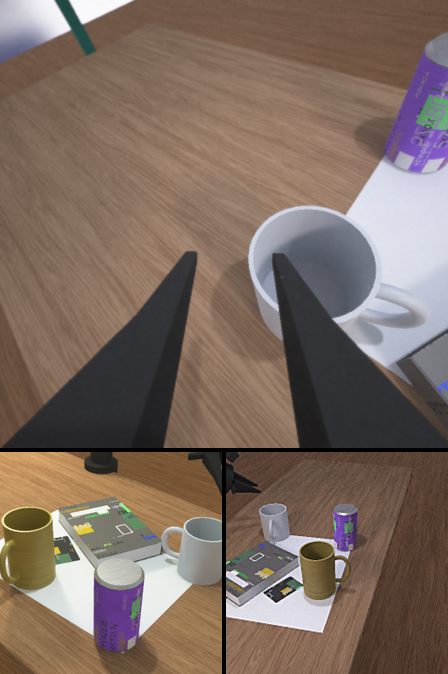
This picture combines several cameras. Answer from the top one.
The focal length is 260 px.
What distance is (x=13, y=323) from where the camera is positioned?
0.928 feet

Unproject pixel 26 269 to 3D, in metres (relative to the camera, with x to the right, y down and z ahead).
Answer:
(-0.230, 0.051, 0.317)

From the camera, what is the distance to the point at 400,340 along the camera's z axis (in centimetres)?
21.1

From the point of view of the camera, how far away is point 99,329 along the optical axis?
0.861 feet

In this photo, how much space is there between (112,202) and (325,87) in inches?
14.42

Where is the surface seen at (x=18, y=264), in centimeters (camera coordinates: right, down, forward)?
(-24.3, 4.7, 32.2)

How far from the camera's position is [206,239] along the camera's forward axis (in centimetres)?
29.3

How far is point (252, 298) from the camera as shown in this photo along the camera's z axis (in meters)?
0.250

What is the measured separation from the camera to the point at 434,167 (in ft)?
0.900

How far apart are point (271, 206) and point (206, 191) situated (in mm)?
87

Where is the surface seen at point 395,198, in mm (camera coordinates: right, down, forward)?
(185, -28, 276)

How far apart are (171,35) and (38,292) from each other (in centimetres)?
62.5

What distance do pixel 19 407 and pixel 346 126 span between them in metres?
1.399

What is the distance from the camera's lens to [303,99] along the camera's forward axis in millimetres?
394

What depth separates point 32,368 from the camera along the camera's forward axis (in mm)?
255

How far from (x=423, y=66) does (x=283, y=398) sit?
298mm

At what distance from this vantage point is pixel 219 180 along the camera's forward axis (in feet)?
1.102
